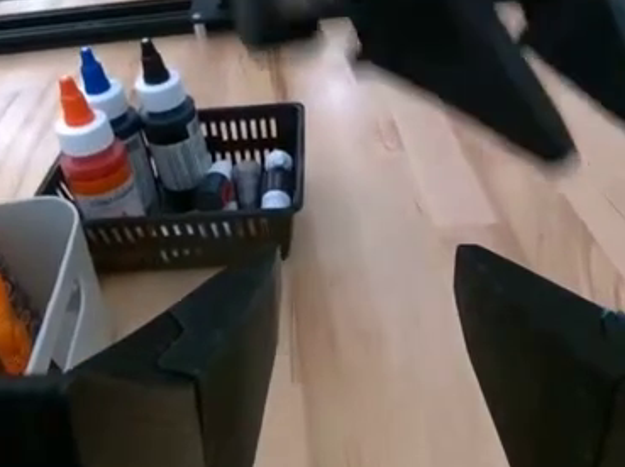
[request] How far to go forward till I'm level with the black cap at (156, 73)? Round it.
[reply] 22 centimetres
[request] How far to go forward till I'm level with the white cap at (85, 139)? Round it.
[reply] 18 centimetres
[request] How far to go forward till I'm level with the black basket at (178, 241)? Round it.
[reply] 18 centimetres
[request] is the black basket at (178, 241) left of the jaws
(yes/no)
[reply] Yes
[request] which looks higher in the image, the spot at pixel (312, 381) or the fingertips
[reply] The fingertips
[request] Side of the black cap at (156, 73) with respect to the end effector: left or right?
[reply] Left
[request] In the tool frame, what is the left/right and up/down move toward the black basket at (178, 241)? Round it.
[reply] Left by 9 centimetres; down by 8 centimetres
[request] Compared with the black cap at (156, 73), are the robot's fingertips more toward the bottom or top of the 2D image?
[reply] Bottom
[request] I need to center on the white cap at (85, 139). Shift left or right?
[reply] Left
